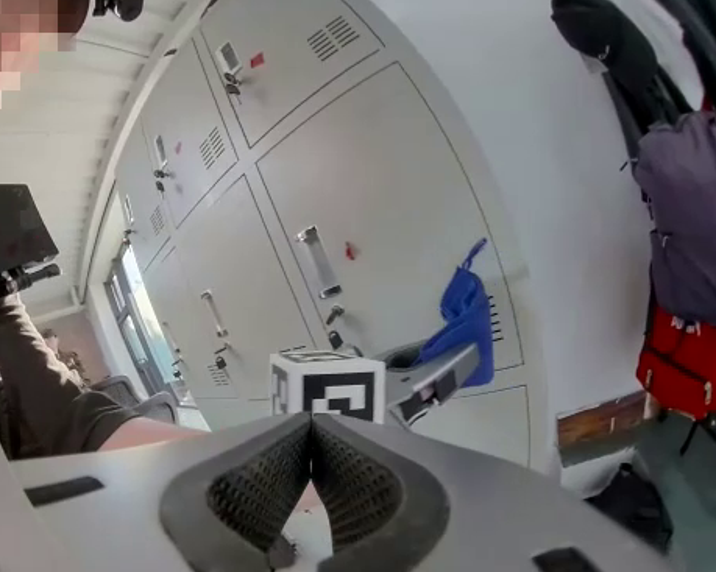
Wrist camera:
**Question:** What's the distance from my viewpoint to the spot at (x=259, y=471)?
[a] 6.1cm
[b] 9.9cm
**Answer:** a

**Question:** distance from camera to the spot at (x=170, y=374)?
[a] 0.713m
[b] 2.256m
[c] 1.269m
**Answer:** b

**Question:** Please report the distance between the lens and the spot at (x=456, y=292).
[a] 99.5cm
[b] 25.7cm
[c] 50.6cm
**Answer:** b

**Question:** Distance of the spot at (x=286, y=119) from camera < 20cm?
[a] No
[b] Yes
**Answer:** a

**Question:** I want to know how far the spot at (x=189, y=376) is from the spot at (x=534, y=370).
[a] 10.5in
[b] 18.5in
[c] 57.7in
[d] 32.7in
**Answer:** d

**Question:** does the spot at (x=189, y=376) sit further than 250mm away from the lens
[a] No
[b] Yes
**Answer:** b

